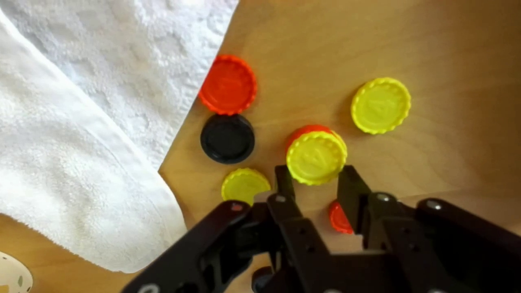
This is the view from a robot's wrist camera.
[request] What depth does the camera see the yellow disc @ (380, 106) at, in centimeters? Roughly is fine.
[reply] 17cm.
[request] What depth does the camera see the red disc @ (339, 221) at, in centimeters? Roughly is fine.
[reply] 21cm.
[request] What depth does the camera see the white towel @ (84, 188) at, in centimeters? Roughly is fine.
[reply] 18cm.
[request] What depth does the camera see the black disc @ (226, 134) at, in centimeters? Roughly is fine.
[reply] 17cm.
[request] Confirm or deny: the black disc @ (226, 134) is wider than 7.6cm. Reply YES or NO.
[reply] NO.
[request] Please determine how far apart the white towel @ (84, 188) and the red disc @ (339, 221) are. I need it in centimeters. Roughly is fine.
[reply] 16cm.
